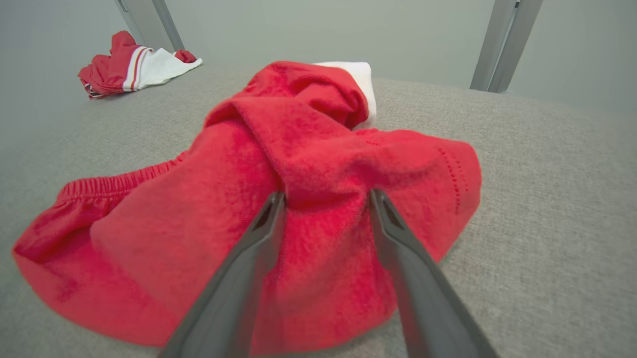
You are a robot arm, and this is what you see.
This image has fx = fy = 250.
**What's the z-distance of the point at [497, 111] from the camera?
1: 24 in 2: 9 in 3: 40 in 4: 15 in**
2

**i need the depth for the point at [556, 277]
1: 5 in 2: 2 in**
1

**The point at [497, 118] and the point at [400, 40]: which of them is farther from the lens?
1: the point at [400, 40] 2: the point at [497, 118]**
1

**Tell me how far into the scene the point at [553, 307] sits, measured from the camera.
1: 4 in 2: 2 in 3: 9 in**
1

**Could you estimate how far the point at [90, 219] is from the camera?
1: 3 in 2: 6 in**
2

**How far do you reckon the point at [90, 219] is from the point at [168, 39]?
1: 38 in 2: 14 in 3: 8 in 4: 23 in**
1

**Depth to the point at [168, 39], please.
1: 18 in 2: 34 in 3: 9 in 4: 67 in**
2

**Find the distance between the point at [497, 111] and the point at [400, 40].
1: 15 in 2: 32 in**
1

